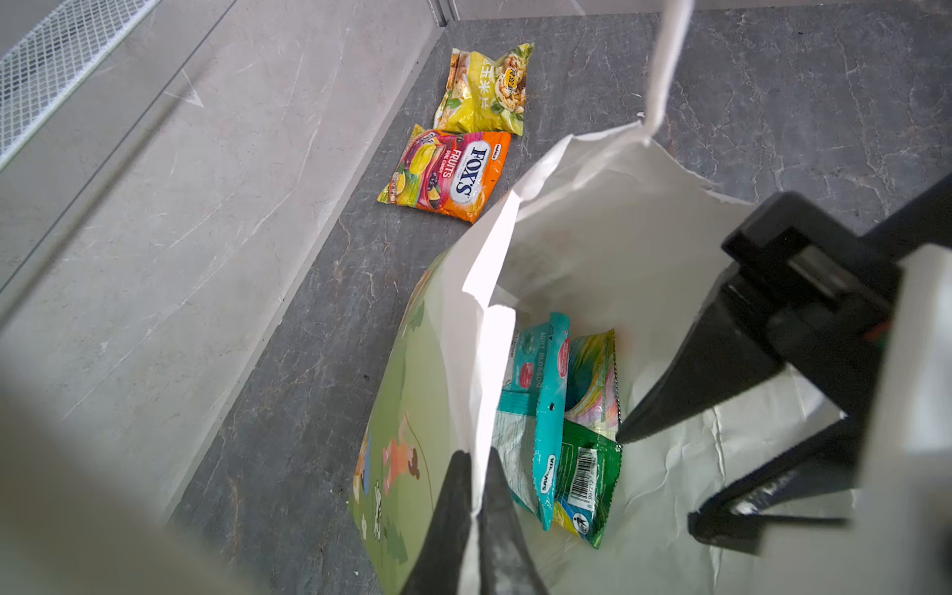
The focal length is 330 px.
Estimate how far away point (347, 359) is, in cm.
41.7
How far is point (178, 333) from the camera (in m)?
0.397
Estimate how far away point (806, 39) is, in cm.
39.7
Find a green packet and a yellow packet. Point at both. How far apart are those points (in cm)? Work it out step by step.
Green packet: at (590, 465), depth: about 22.0 cm
Yellow packet: at (484, 100), depth: about 46.0 cm
Gap in the image plane: about 35.5 cm
Depth gap = 46.0 - 22.0 = 24.0 cm
Straight-line distance = sqrt(gap in the image plane^2 + depth gap^2) = sqrt(35.5^2 + 24.0^2) = 42.9 cm
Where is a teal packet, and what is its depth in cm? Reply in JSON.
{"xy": [530, 414], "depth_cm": 22.3}
